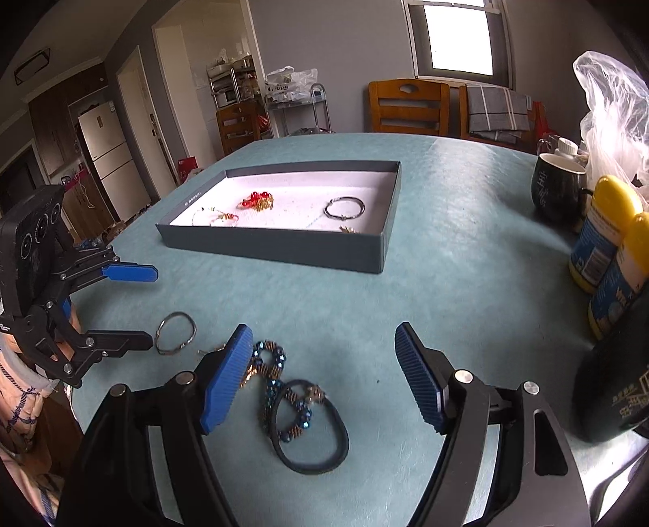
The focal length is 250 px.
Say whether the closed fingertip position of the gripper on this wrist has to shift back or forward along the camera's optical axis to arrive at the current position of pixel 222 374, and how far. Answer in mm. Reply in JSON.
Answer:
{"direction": "back", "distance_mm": 52}

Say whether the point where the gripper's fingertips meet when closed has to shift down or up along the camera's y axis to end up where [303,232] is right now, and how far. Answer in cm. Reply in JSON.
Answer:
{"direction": "up", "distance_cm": 6.4}

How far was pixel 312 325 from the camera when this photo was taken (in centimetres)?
18.1

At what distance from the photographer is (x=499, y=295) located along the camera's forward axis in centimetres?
16.7

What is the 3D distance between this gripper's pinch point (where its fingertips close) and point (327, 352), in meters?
0.04

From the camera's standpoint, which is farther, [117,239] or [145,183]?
[145,183]

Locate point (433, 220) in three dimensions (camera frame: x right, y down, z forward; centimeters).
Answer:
(12.3, -5.1, 25.5)

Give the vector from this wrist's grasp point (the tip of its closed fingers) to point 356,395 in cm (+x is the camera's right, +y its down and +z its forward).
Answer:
(2.0, 4.2, 0.6)

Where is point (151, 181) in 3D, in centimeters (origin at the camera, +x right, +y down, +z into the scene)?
(-229.5, -114.0, 265.8)

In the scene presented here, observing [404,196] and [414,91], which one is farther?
[414,91]

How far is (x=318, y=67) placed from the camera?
3.539ft

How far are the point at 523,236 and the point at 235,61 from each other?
2.83 meters

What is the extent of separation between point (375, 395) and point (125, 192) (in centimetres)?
372.0

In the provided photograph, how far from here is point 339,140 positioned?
1.831 feet

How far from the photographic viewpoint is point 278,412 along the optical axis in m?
0.13

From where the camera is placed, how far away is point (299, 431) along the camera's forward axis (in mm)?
119

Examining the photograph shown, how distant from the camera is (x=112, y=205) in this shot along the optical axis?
236.4 cm

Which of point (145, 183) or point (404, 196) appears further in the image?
point (145, 183)

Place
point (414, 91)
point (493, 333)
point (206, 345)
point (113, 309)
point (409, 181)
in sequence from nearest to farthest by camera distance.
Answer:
point (493, 333) < point (206, 345) < point (113, 309) < point (409, 181) < point (414, 91)

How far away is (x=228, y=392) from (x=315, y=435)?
0.240 ft

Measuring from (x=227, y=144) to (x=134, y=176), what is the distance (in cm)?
205.5

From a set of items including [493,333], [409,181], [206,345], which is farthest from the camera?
[409,181]

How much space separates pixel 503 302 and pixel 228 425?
0.22 m

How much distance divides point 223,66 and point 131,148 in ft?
5.68

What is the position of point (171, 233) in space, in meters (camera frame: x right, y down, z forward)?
(-0.194, -0.042, 0.279)

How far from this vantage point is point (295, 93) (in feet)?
3.46

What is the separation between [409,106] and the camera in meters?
1.01
